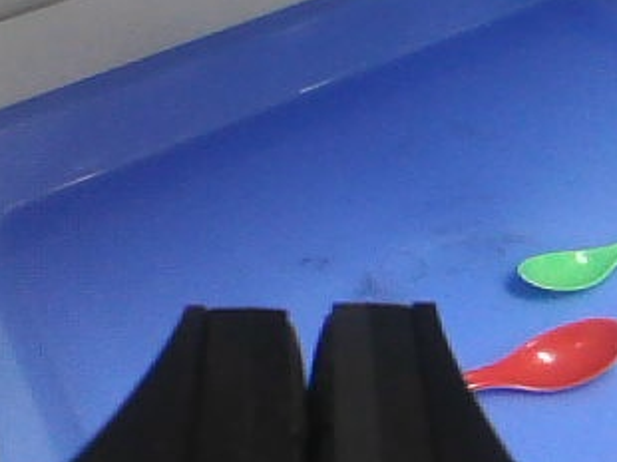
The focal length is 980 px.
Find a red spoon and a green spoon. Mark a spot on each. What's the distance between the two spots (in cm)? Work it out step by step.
Red spoon: pixel (570, 355), depth ≈ 28.1 cm
Green spoon: pixel (566, 267), depth ≈ 30.8 cm
Offset in the image plane ≈ 2.2 cm
Depth offset = 30.8 − 28.1 = 2.7 cm
Straight-line distance = √(offset in the image plane² + depth offset²) = √(2.2² + 2.7²) = 3.5 cm
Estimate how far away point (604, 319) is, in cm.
28.5
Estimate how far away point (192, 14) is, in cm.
47.4
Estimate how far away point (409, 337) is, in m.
0.112
